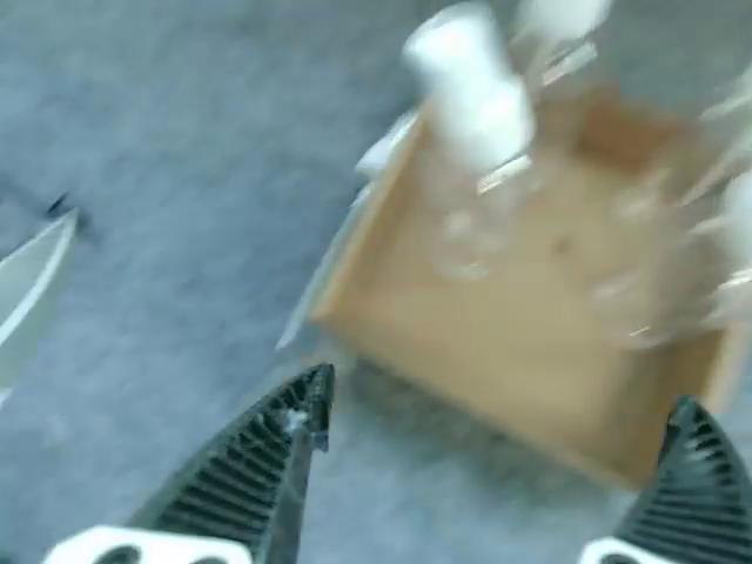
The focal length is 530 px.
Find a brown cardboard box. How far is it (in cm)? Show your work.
Position in the image: (510, 346)
Edges: (483, 419), (645, 112)
Size in pixels = √((645 − 483)² + (419 − 112)²) = 347 px
True size ≈ 15.3 cm
Distance = focal length × true size ÷ size in pixels = 530 × 15.3 ÷ 347 = 23.4 cm
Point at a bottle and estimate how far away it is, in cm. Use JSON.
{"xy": [476, 159], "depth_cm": 15.5}
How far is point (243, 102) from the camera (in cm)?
29.6
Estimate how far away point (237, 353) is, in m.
0.26
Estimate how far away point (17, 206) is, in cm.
29.0
